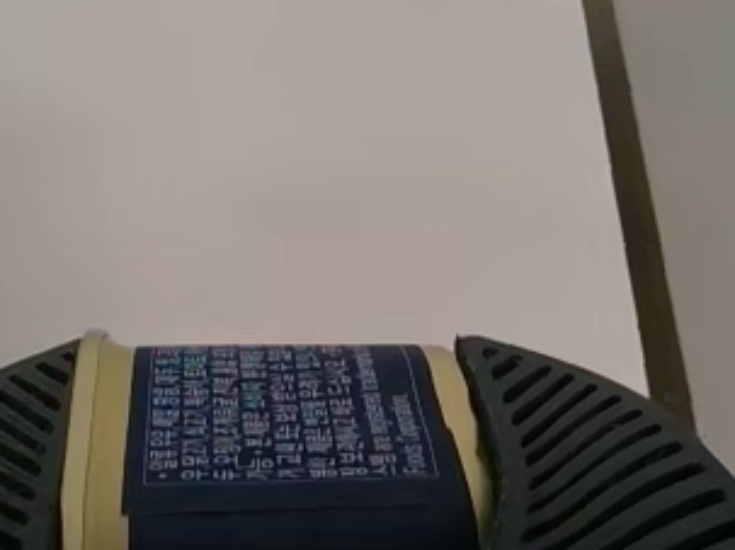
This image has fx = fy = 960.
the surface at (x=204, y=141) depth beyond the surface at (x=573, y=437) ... 231 mm
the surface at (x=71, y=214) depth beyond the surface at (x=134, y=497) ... 207 mm
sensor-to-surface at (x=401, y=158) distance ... 366 mm
